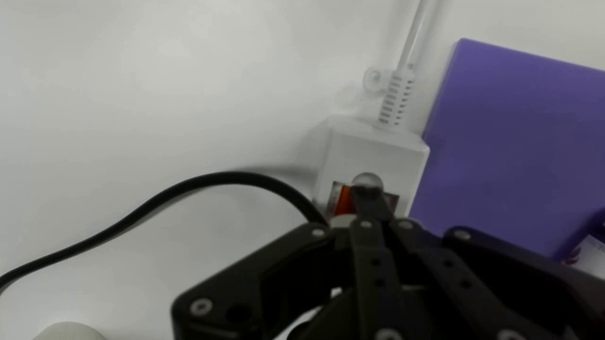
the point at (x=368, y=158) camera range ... 6.5 in
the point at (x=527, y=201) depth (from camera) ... 7.9 in
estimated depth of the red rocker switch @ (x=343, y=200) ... 6.7 in
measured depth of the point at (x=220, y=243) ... 8.9 in
